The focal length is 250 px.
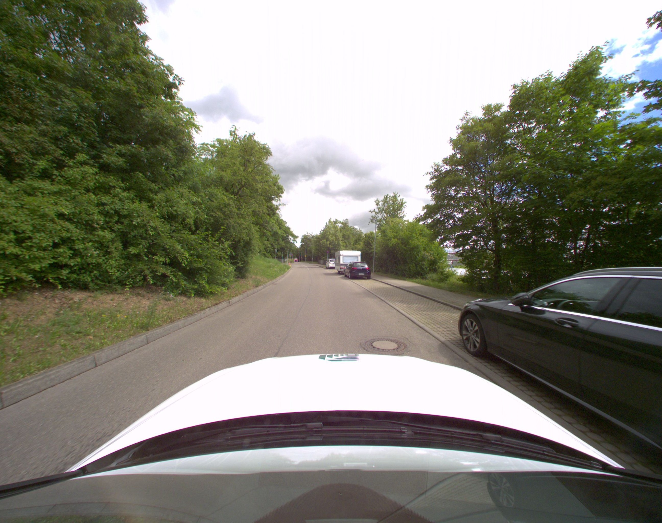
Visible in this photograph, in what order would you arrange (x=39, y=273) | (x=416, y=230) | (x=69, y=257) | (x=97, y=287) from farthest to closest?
(x=416, y=230), (x=97, y=287), (x=69, y=257), (x=39, y=273)

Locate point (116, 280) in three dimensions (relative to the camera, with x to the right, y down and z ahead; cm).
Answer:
(-550, 52, 622)

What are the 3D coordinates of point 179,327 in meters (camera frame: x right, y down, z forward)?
(-3.58, 1.52, 5.68)

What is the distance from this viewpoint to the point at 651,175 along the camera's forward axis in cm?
534

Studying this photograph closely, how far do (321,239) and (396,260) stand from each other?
73.1 ft

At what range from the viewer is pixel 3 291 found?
3945 mm

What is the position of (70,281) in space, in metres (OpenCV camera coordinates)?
(-5.79, 0.45, 5.40)

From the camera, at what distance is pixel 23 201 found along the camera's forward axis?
14.9ft

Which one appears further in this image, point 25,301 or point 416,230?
point 416,230

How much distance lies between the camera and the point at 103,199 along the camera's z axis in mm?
5449

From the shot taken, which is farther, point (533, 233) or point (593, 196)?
point (533, 233)

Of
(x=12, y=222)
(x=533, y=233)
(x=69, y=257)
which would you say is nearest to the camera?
(x=12, y=222)

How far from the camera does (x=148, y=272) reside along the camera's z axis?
705 centimetres

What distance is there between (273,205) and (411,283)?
406 inches

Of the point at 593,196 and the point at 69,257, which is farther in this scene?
the point at 593,196

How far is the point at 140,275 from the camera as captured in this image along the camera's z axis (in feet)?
21.6

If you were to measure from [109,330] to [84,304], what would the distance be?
3.61 ft

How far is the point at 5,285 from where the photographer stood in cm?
447

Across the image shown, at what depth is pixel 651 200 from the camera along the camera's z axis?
535 centimetres

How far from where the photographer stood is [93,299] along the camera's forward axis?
5405mm

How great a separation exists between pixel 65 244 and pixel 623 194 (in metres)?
12.5

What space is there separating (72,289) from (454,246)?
544 inches

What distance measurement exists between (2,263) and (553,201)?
44.3ft
